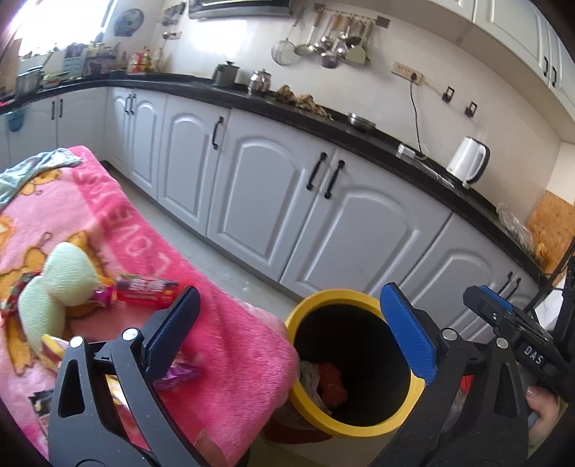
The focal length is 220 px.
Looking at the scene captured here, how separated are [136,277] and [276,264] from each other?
690mm

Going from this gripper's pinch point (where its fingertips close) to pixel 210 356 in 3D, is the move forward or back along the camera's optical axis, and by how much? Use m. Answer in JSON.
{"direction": "forward", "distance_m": 0.050}

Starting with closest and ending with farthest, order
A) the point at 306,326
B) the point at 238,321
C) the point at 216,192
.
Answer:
1. the point at 238,321
2. the point at 306,326
3. the point at 216,192

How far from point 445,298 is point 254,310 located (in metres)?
0.71

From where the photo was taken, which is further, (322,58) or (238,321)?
(322,58)

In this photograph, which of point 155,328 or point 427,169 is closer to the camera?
point 155,328

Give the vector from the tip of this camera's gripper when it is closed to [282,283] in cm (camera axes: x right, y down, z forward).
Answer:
(-2.0, 19.6, 77.0)

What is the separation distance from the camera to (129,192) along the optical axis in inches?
46.15

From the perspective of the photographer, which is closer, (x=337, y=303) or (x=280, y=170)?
(x=337, y=303)

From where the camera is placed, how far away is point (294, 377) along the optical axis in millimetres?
206

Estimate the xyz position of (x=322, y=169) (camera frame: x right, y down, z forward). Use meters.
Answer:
(0.103, -0.174, 0.634)

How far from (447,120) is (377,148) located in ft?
2.29

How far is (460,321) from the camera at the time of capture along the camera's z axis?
608mm

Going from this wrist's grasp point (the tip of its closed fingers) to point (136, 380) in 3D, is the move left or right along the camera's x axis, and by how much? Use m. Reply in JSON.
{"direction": "left", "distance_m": 0.044}

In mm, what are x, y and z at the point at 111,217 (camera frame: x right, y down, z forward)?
(-273, -16, 263)

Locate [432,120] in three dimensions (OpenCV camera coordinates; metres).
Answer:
(0.719, -0.534, 0.831)

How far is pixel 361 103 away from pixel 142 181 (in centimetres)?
128.5

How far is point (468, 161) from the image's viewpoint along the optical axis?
26.93 inches

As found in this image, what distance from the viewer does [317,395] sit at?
0.40 m

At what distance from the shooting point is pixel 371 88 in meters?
0.90

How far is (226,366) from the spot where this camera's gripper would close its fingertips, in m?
0.12

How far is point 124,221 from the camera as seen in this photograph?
0.918 ft

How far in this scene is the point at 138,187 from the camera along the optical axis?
121.1 centimetres

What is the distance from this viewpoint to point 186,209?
3.222 ft

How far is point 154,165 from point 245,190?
1.989 ft

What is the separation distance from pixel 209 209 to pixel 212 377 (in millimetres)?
823

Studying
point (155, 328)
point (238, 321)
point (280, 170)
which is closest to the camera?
point (155, 328)
